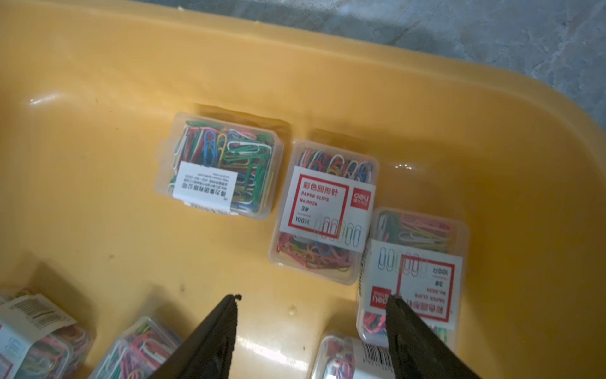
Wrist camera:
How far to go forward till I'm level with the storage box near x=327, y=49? 28 millimetres
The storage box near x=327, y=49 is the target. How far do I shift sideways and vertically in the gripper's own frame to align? right: 6 millimetres, then up: 95 millimetres
